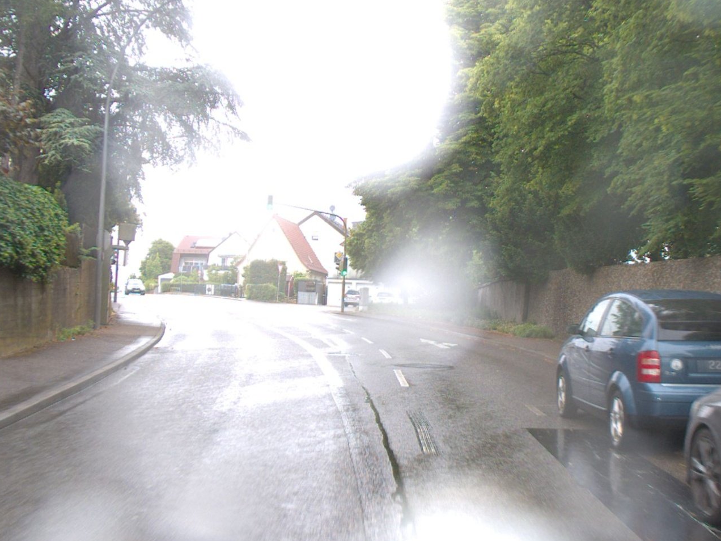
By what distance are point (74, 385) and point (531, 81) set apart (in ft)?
51.6

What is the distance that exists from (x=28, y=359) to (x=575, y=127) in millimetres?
14309

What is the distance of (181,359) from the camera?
18.9 metres

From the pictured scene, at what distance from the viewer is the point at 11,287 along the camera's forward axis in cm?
1729

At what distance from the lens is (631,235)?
25.3 metres

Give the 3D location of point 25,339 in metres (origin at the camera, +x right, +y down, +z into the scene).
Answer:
(-6.51, 1.29, 18.15)

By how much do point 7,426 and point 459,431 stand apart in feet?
15.9

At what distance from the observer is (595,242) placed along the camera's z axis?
25825mm

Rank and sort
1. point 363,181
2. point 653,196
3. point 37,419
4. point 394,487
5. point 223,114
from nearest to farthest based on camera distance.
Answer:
point 394,487
point 37,419
point 653,196
point 223,114
point 363,181

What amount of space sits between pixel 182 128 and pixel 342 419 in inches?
841

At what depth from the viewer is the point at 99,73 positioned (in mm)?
27277

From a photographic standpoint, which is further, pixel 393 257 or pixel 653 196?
pixel 393 257

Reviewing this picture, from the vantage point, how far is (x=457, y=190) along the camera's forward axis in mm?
36366

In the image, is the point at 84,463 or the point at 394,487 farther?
the point at 84,463

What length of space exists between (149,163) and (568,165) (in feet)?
48.1

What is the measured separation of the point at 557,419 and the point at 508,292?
30.3 meters

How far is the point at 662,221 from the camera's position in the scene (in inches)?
718

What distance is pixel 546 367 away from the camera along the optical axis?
61.1ft

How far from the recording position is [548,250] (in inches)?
1303

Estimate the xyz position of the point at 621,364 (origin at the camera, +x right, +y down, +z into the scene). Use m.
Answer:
(2.51, 0.86, 8.69)

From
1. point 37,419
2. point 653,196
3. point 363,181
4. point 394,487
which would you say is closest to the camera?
point 394,487

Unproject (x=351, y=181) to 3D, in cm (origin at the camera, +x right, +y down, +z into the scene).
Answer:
(-42, -396, 4262)

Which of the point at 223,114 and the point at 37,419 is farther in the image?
the point at 223,114
